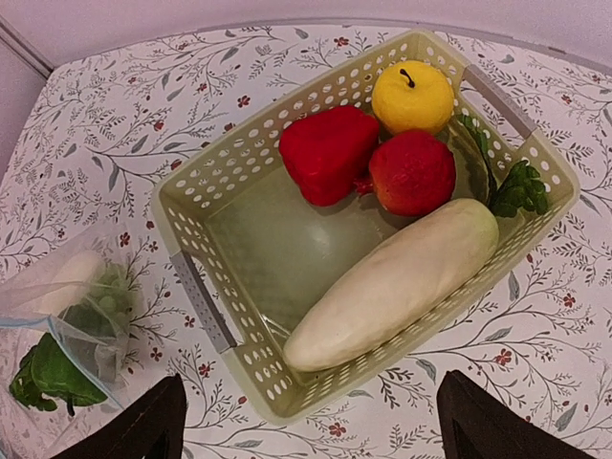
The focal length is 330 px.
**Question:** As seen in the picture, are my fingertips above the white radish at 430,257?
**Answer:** No.

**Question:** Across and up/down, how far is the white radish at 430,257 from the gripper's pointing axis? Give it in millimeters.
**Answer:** 85 mm right, 23 mm down.

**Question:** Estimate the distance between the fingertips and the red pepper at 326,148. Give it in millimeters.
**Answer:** 193 mm.

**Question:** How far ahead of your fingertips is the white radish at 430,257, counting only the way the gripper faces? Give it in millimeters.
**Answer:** 124 mm.

